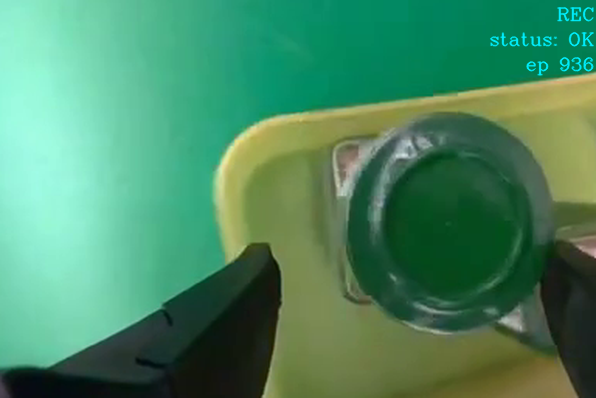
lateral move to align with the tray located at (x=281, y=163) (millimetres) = 42 left
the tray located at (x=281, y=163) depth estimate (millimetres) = 196
